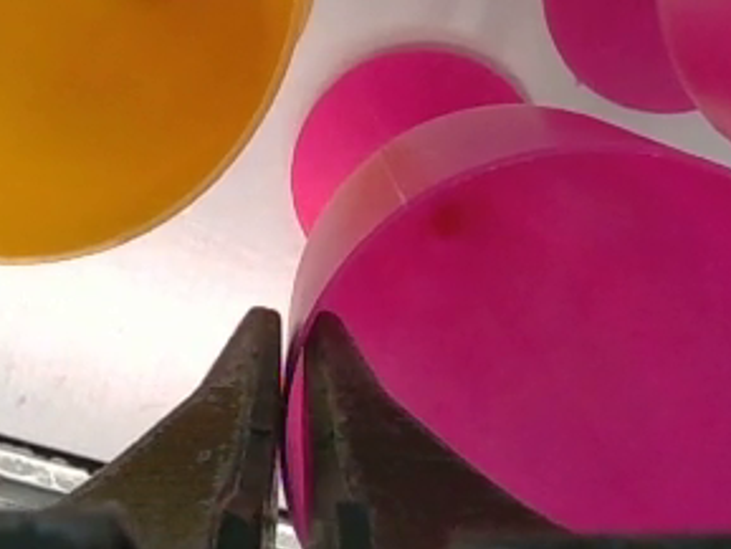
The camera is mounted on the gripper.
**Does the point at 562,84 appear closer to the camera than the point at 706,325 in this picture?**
No.

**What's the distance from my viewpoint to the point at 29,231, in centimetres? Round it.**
Depth: 13 centimetres.

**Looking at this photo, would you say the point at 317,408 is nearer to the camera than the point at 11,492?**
Yes.

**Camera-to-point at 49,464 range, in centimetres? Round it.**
That's 32 centimetres.

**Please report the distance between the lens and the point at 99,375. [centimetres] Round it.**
It's 31 centimetres away.

